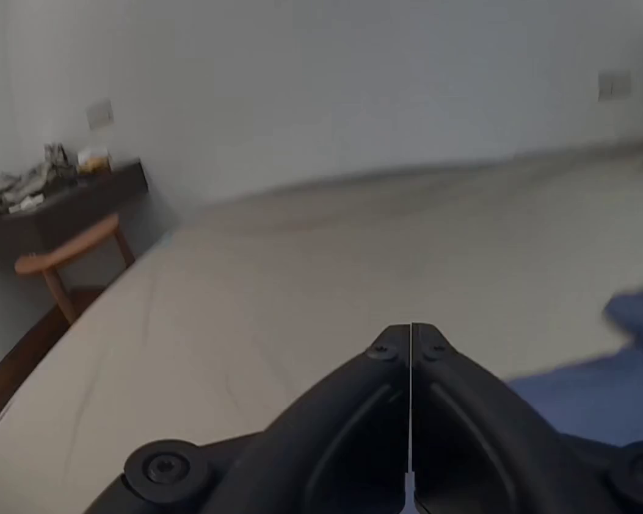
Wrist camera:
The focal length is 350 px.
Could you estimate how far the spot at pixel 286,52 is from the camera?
1076 mm.
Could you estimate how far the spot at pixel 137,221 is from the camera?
1560 mm.
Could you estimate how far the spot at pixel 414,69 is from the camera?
1024 mm.
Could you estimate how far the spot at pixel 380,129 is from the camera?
1152 mm.
